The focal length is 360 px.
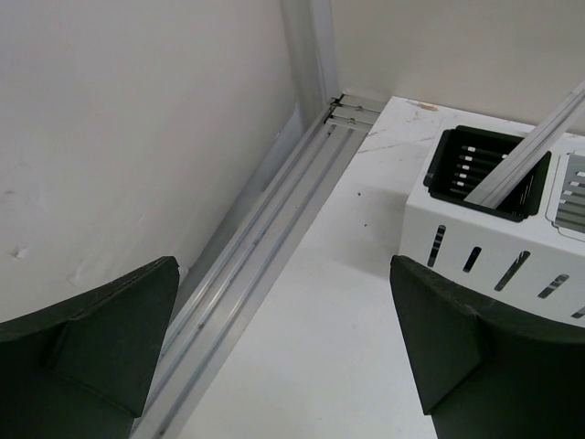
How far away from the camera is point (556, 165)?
28.0 cm

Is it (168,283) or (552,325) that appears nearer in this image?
(552,325)

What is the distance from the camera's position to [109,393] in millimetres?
96

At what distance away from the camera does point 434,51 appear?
0.46 metres

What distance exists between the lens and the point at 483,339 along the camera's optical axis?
0.08 metres

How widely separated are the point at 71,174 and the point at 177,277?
220 millimetres

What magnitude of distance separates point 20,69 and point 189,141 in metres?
0.20

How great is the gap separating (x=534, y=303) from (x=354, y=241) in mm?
186

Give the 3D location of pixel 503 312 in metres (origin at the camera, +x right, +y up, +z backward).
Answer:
(0.049, -0.021, -0.084)

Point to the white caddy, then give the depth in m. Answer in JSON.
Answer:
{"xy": [475, 251], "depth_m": 0.294}

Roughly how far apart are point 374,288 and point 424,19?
1.096 ft

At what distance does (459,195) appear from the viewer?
38.3cm

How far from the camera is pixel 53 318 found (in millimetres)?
83

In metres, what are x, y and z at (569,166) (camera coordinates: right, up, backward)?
(0.227, 0.048, -0.293)

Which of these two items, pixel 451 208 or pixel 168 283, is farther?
pixel 451 208

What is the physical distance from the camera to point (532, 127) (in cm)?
46.9

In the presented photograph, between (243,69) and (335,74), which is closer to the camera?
(243,69)

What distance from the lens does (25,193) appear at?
0.28 metres
